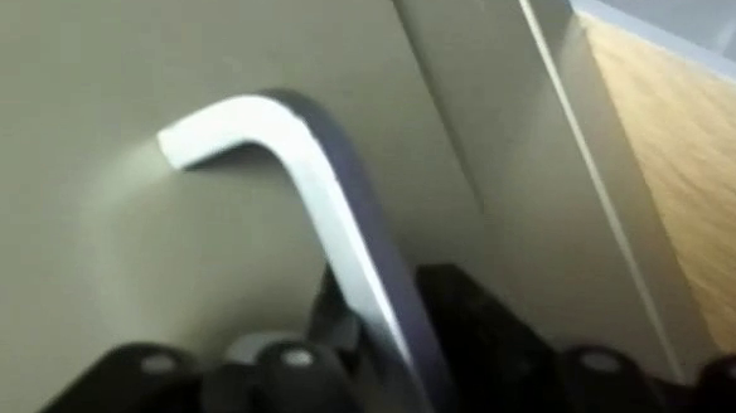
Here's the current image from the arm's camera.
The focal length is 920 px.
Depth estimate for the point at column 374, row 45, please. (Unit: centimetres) around 25.0 cm
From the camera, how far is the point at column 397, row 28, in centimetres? around 26.2 cm
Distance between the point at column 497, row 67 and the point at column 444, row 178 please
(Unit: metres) around 0.062 m
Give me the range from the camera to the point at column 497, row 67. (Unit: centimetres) around 30.4 cm
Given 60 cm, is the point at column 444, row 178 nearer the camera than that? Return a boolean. true
